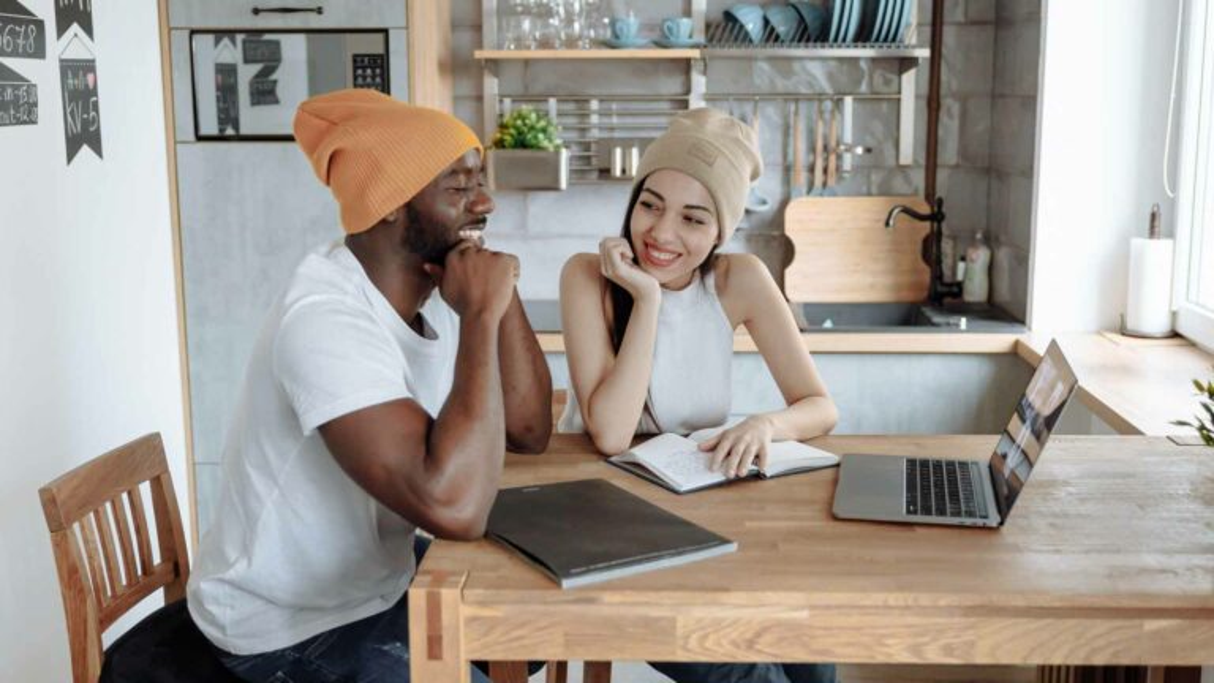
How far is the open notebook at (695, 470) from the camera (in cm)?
199.8
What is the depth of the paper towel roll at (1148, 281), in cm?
330.7
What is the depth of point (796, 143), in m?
3.963
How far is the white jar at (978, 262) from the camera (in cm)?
385.0
